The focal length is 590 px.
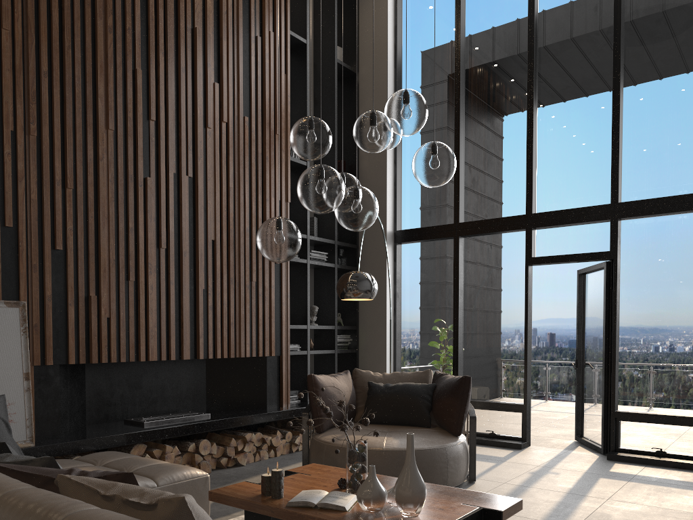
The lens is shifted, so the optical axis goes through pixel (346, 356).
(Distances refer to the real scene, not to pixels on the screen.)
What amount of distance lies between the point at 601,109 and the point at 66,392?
5.65 m

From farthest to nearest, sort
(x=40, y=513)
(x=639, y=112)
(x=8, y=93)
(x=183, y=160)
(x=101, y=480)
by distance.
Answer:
(x=639, y=112) → (x=183, y=160) → (x=8, y=93) → (x=101, y=480) → (x=40, y=513)

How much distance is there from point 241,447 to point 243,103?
3299mm

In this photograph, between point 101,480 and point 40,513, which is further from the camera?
point 101,480

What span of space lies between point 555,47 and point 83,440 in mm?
5957

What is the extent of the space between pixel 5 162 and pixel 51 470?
9.81 ft

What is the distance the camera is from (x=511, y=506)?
3009mm

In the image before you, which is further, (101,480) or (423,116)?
(423,116)

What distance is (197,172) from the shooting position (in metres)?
5.26

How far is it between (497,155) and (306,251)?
2.41 meters

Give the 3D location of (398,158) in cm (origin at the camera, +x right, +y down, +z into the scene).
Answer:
(65, -247, 737)

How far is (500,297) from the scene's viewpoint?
6676 millimetres

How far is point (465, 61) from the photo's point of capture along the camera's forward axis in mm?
6852

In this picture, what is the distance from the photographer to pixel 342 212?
3.09 m

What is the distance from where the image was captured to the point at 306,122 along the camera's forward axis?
127 inches

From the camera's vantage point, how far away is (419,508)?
2.79 m

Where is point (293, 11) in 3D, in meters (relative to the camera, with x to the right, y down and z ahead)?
(-0.61, -3.93, 6.75)

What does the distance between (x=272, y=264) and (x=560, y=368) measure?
6797 millimetres

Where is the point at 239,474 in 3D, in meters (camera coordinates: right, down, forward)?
(-0.94, 1.03, 5.20)

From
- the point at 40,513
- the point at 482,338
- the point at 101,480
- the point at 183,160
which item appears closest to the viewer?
the point at 40,513

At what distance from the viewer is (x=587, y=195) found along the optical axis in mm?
6076

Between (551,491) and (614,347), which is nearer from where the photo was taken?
(551,491)

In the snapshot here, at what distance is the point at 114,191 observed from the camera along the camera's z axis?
4.67m
